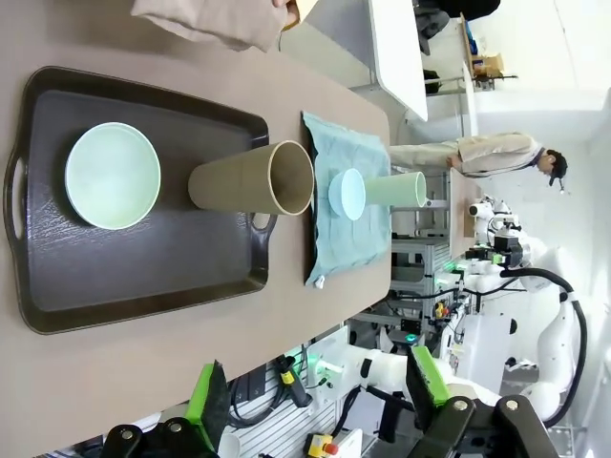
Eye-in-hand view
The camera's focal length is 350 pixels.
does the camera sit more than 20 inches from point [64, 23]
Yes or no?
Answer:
No
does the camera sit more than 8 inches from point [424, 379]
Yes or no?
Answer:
No
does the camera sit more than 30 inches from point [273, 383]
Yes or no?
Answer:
Yes
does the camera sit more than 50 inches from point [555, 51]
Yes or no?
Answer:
Yes
